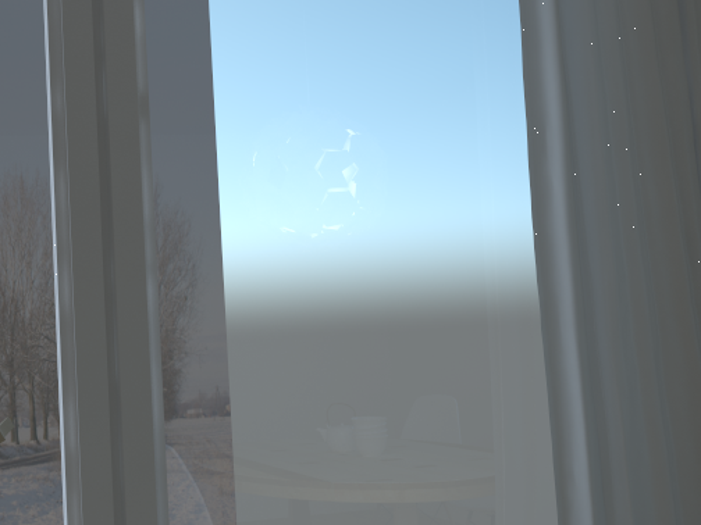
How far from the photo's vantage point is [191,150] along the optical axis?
263cm

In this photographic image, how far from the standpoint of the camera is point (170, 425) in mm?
2569

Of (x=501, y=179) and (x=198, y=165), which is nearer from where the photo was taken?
(x=198, y=165)

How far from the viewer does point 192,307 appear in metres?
2.61

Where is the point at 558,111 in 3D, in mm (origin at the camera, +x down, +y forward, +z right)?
(-336, 2776, 458)

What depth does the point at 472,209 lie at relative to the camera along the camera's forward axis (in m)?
2.86

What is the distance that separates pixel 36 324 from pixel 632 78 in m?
1.43

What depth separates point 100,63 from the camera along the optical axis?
259 cm

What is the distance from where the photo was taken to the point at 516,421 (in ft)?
9.39

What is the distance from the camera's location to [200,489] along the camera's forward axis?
258 cm

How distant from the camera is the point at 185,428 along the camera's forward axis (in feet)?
8.47

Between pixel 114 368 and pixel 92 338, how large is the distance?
3.9 inches

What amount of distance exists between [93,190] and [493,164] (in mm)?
943

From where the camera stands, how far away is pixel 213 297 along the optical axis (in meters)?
2.63

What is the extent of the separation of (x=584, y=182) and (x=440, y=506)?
79cm

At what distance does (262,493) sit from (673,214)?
3.60 ft

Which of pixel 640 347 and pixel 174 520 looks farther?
pixel 640 347

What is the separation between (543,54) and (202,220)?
0.86 m

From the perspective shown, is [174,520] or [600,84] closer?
[174,520]

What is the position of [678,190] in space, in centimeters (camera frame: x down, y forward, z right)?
(-16, 285, 73)

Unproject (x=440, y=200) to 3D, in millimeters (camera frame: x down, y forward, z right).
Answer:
(-142, 2837, 202)
